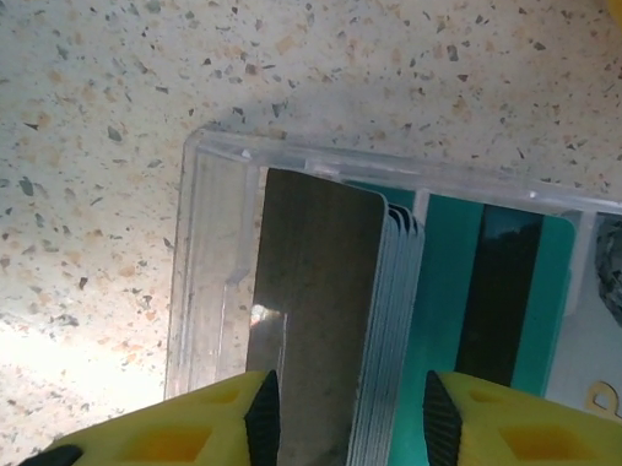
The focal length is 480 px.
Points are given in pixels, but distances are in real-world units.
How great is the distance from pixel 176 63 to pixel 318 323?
84 mm

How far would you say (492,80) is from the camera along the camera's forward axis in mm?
140

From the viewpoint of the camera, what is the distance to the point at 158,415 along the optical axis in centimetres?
7.4

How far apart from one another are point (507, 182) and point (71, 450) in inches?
5.20

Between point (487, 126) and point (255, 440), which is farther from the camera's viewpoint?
point (487, 126)

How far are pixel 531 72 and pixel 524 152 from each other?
24 mm

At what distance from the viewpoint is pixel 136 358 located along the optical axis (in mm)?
145

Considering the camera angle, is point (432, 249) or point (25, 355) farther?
point (25, 355)

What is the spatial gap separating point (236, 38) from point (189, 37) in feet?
0.040

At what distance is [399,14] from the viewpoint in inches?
5.26

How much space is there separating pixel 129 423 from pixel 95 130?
86 millimetres

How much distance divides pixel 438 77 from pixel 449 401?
0.098 m

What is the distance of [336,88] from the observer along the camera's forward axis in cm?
13.6

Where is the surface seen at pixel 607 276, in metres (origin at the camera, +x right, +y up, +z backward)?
(0.070, -0.010, -0.109)

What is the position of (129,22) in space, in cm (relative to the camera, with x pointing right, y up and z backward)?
(-4.7, 5.5, -12.6)

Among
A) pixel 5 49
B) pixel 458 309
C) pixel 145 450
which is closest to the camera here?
pixel 145 450

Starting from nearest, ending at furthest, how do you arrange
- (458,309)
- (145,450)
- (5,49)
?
(145,450) → (458,309) → (5,49)

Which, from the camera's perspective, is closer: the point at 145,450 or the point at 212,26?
the point at 145,450

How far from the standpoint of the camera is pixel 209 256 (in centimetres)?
14.2

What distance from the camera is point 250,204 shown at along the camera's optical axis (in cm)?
13.9

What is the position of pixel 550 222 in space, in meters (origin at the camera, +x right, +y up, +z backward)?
(0.048, 0.002, -0.093)

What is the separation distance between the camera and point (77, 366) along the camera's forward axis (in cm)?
14.4

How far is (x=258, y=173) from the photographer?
0.138 metres
